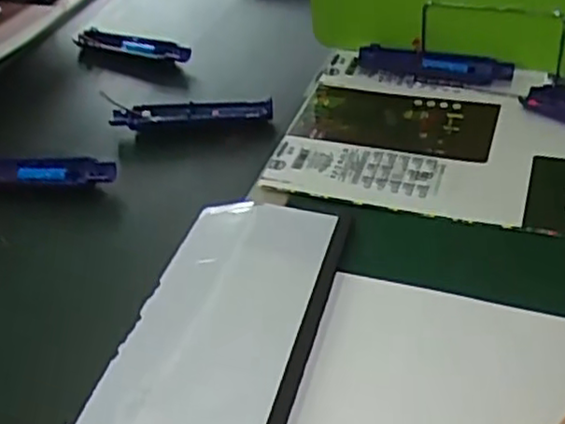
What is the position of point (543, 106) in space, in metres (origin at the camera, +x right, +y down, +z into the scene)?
(0.269, -0.110, 0.716)

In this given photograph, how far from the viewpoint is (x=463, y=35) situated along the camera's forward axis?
825mm

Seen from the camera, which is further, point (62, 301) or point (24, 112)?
point (24, 112)

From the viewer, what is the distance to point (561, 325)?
509mm

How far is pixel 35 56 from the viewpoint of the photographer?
912 millimetres

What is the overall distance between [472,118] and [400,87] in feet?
0.312

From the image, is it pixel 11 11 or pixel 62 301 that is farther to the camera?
pixel 11 11

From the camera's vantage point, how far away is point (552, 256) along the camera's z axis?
0.571 m

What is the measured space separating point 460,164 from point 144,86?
16.83 inches

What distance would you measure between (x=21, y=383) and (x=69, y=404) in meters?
0.046

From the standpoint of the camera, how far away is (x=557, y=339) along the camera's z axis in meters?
0.507

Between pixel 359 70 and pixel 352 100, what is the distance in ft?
0.152

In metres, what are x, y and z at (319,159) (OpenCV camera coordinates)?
(0.037, -0.053, 0.694)

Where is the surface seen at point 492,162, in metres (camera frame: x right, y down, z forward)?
(0.201, -0.047, 0.664)

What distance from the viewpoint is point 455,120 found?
2.398 ft

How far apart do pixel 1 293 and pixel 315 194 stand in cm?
29.7

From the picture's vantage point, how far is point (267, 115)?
0.759 m

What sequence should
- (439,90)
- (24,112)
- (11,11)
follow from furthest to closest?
(11,11) > (24,112) > (439,90)

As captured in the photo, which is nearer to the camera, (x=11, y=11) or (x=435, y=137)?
(x=435, y=137)

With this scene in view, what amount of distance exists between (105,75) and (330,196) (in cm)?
41.6

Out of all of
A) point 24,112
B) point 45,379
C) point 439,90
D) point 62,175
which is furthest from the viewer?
point 24,112

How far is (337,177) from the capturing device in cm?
67.1

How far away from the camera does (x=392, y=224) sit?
2.031 ft
